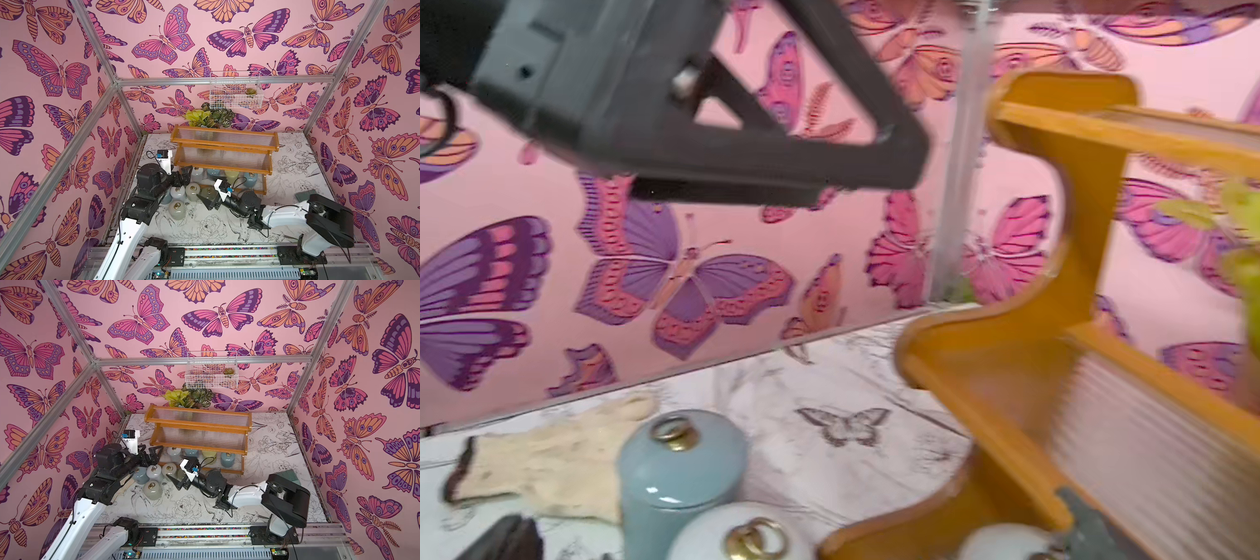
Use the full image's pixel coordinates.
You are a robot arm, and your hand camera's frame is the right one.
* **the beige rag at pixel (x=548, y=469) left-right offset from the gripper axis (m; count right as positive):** -0.192
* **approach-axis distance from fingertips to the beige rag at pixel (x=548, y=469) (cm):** 24.2
